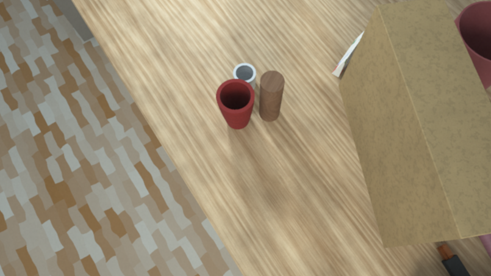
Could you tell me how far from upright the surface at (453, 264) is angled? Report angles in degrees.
89
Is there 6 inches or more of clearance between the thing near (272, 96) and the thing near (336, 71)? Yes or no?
No.
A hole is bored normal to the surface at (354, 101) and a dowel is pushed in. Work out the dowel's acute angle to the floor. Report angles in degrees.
0
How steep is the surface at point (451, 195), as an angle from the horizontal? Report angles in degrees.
0
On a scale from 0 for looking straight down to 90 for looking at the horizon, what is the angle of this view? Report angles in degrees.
20
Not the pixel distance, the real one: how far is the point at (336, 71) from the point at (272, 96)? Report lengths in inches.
5
